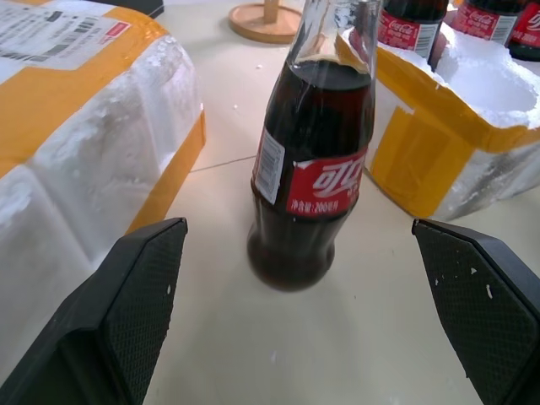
Camera distance of the point at (124, 264)? Report lengths in mm. Roughly is fine.
Answer: 67
What's farther from the viewpoint: the point at (253, 12) or the point at (359, 24)?
Answer: point at (253, 12)
Between the point at (329, 271) and the point at (326, 63), which is further from where the shot was taken?
Answer: point at (329, 271)
Depth of the point at (434, 139) from the viewer? Report lengths in mm. Roughly is fine.
Answer: 212
Is the point at (331, 346) less than 300 millimeters out from the lens?
Answer: Yes.
Any idea how far the point at (329, 271) is from the point at (124, 264)? Report lengths in mm. Roughly is fine.
Answer: 168
